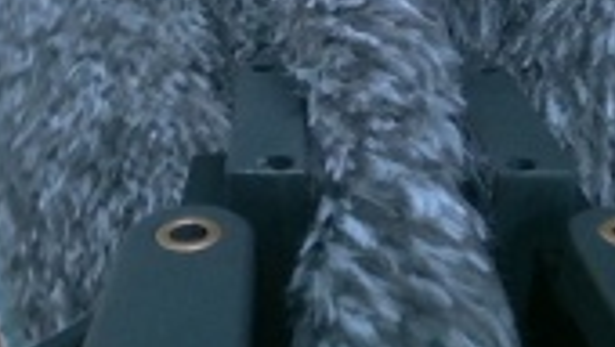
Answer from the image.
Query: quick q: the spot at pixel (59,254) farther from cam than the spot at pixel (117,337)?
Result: yes
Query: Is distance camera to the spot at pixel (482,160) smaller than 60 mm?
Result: no
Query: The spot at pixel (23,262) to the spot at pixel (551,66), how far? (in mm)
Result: Straight-line distance, the spot at pixel (23,262) to the spot at pixel (551,66): 75 mm.
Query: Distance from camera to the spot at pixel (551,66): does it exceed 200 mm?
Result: no
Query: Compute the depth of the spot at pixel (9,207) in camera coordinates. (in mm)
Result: In camera coordinates, the spot at pixel (9,207) has a depth of 108 mm.
